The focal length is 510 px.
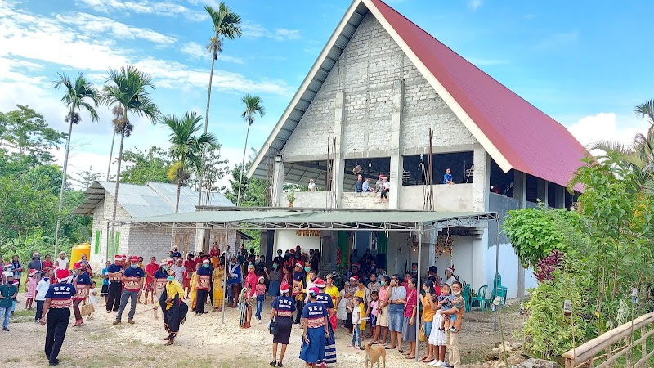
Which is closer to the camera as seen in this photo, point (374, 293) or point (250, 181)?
point (374, 293)

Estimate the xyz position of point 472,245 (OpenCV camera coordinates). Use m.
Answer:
(4.51, 1.91, 15.62)

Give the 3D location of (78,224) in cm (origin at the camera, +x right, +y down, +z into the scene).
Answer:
(-1553, 252, 3152)

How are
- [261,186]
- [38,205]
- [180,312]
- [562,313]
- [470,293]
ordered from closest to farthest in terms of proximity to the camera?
[562,313], [180,312], [470,293], [38,205], [261,186]

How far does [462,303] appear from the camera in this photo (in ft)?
30.0

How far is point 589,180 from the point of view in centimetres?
884

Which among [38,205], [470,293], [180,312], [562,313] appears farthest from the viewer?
[38,205]

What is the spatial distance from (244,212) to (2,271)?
683 centimetres

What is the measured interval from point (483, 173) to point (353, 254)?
20.0 feet

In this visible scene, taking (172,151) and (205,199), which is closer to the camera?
(172,151)

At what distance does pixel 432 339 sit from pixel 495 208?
24.3 feet

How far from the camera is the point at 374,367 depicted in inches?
364

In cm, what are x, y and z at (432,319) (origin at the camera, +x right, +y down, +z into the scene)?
(206, 263, 982)

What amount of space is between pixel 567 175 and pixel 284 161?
1072cm

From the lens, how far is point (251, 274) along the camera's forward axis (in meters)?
12.6

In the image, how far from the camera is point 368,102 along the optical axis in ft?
57.8

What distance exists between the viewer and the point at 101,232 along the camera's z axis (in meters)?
25.3

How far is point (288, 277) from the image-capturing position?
13680 millimetres

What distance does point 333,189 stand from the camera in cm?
1764

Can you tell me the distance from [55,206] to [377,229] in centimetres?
2605

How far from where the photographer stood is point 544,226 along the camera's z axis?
11812 millimetres

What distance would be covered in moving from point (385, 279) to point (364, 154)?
24.2 ft

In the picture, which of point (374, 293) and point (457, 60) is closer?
point (374, 293)
